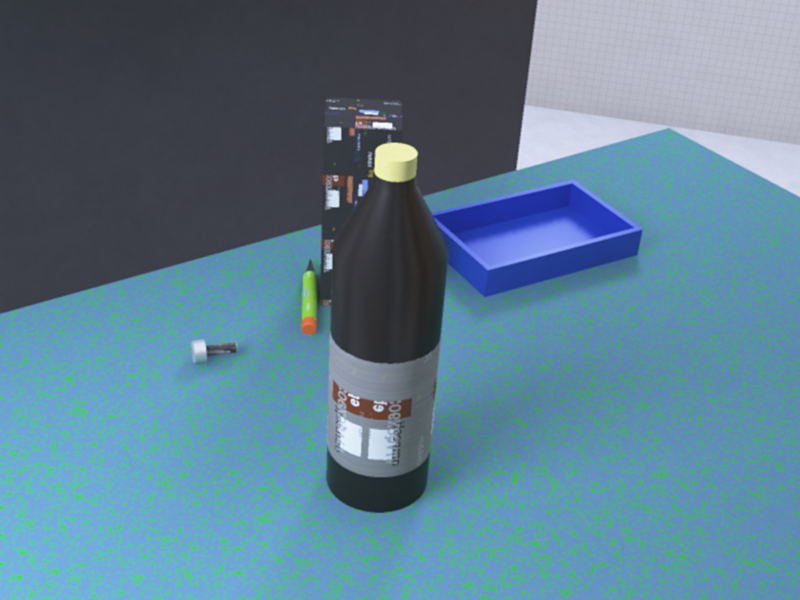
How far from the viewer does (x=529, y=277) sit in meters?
1.25

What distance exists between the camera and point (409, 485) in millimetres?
945

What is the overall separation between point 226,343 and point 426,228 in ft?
1.14

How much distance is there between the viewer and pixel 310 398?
1.07 meters

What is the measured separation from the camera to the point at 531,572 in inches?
35.60

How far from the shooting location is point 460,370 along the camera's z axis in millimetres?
1122

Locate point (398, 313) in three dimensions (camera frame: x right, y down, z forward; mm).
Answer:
(-1, 10, 840)

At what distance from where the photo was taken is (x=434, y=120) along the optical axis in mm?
1809

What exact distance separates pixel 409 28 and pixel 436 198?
0.39m

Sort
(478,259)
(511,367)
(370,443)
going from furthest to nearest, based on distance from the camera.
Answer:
1. (478,259)
2. (511,367)
3. (370,443)

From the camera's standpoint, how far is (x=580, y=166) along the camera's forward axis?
4.966ft

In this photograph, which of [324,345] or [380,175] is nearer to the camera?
[380,175]

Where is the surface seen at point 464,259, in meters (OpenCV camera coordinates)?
(0.071, -0.045, 1.253)

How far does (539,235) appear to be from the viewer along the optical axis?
4.421ft

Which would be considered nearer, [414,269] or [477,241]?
[414,269]

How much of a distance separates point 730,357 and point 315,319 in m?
0.43

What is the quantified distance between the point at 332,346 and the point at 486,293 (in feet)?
1.23
